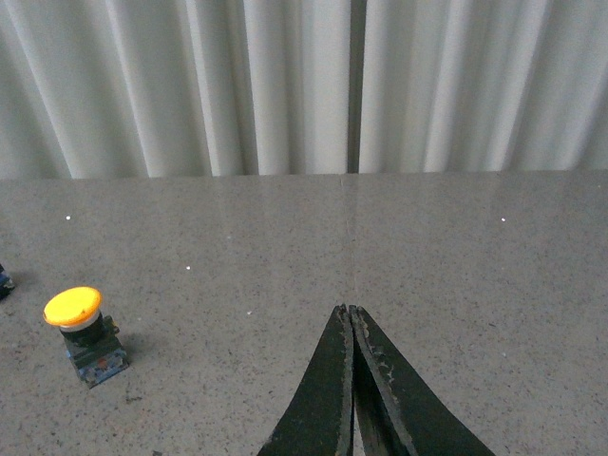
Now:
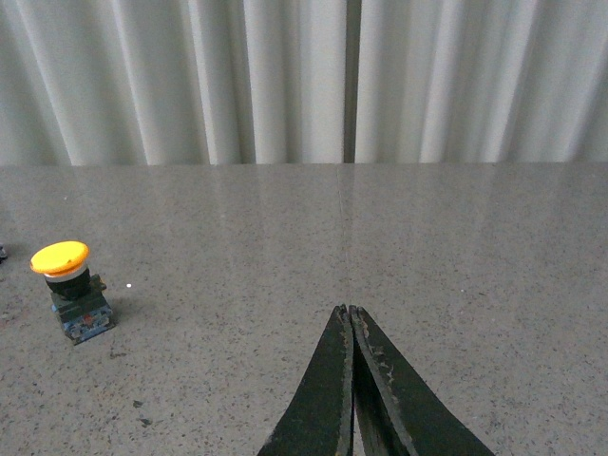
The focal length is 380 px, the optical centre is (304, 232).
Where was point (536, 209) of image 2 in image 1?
[542, 225]
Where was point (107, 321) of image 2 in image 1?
[121, 362]
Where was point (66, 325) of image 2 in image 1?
[81, 371]
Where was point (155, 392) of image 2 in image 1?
[173, 441]
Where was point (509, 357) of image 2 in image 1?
[520, 396]
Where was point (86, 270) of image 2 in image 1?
[100, 315]
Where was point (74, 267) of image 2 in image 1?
[88, 316]
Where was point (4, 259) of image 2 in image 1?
[11, 290]
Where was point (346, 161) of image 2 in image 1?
[349, 171]
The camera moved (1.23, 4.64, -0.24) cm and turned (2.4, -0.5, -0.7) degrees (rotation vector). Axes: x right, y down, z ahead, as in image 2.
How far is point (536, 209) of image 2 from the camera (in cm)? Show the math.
Same point in image 1: (542, 225)
Lens distortion: small
Corrected for the turn = (542, 225) rotated by (-2.4, 0.5, 0.7) degrees = (547, 244)
Parallax in y = 244 - 209 = 35 px
Pixels from centre = 244 - 232 = 12 px
Depth = (focal length * move down - pixels from centre * move ahead) / parallax = (380 * 4.64 - 12 * (-0.24)) / 35 = (1763.2 - (-2.88)) / 35 = 1766.08 / 35 = 50.5 cm
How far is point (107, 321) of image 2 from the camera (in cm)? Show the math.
Same point in image 1: (121, 362)
Lens distortion: small
Corrected for the turn = (121, 362) rotated by (-2.4, 0.5, 0.7) degrees = (121, 377)
Parallax in y = 377 - 321 = 56 px
Pixels from centre = 377 - 232 = 145 px
Depth = (focal length * move down - pixels from centre * move ahead) / parallax = (380 * 4.64 - 145 * (-0.24)) / 56 = (1763.2 - (-34.8)) / 56 = 1798 / 56 = 32.1 cm
